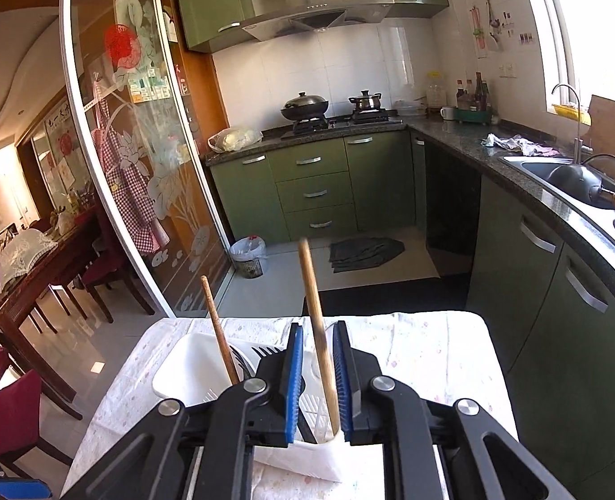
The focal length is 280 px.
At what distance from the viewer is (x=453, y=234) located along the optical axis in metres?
1.057

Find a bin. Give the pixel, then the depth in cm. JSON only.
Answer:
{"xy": [249, 257], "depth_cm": 177.2}

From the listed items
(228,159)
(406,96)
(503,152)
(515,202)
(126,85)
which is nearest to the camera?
(515,202)

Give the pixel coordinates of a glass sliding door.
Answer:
[138,172]

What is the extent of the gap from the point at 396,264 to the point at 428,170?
0.628 m

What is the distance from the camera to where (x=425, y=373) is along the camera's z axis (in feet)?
0.946

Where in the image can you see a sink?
(558,167)

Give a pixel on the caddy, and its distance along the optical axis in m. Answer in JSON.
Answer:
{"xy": [187, 376], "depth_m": 0.191}

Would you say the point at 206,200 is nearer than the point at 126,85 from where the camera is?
No

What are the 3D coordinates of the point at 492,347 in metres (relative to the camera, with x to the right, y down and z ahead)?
(0.244, 0.125, 0.287)

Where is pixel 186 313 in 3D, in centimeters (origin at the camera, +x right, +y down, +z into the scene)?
(-64.0, 32.7, 133.5)

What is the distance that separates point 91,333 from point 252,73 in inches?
96.48

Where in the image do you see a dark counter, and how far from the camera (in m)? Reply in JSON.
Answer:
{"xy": [509, 170], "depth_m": 0.580}

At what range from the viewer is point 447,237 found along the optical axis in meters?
1.160

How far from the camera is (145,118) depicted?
3.642 feet

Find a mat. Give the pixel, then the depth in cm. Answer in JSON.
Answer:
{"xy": [366, 252], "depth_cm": 180.3}

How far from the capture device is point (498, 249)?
66.2cm

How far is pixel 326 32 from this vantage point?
1599 millimetres

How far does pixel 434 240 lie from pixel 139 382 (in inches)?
56.75

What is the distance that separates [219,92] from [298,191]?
1.126 metres

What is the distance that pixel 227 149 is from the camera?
1669 millimetres

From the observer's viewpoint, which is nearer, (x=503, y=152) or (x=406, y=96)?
(x=503, y=152)

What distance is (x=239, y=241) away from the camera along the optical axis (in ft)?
6.244
